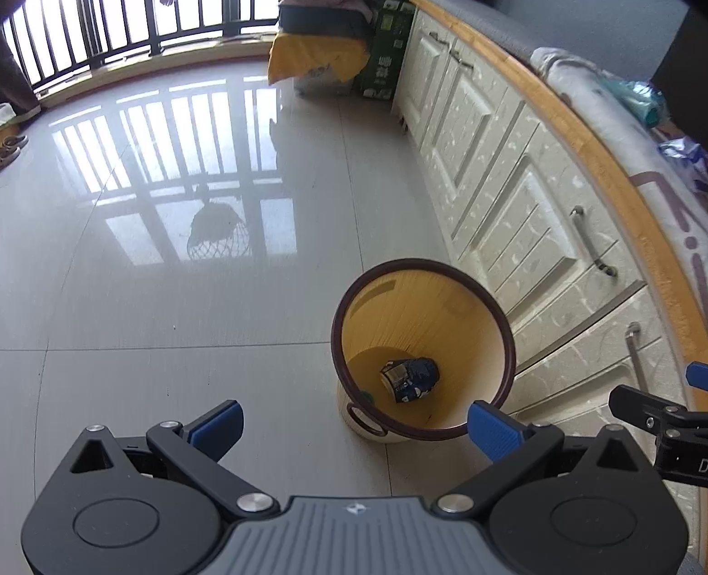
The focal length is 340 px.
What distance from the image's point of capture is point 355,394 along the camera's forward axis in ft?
1.192

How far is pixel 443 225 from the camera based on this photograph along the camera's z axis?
835mm

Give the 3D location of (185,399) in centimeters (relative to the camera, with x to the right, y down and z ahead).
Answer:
(-32.3, 20.7, 56.8)

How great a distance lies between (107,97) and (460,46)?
1.677 metres

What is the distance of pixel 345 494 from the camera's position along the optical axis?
517 mm

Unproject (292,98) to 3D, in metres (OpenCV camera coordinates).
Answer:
(-0.239, -0.754, 1.182)

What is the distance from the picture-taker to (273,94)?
3.901 feet

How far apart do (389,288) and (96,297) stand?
0.691 meters

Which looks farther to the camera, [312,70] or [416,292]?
[312,70]

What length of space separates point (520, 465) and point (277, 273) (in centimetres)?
71.0

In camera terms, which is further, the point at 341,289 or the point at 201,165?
the point at 201,165

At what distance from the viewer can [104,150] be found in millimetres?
956

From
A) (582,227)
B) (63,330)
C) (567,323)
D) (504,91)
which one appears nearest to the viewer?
(582,227)

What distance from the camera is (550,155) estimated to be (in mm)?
405

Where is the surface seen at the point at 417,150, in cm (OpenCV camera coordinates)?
(19.7, -43.7, 100.2)

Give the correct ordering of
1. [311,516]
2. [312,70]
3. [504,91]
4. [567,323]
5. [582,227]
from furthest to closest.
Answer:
[312,70] > [504,91] > [567,323] > [582,227] > [311,516]

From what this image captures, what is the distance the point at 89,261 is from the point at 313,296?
24.61 inches

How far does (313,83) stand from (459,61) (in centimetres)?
68.8

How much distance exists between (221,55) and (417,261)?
65.34 inches

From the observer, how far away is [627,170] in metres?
0.244

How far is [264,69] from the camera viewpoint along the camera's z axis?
1.333 metres

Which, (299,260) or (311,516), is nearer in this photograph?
(311,516)

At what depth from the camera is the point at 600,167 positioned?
0.288 metres
